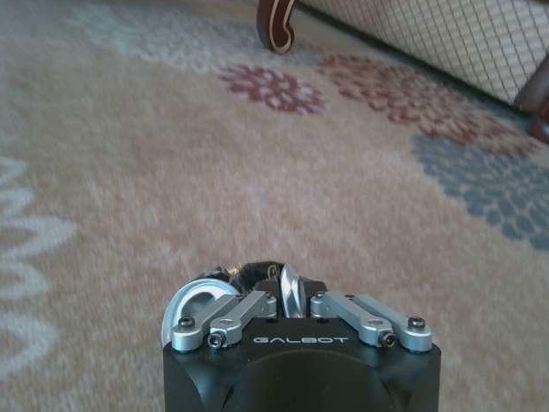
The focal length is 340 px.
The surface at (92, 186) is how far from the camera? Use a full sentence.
The surface at (92, 186) has a depth from the camera of 32.1 centimeters.

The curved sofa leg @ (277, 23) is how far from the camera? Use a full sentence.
The curved sofa leg @ (277, 23) has a depth from the camera of 78.5 centimeters.

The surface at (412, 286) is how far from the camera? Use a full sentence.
The surface at (412, 286) has a depth from the camera of 32.0 centimeters.

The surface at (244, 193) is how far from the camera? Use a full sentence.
The surface at (244, 193) has a depth from the camera of 37.0 centimeters.

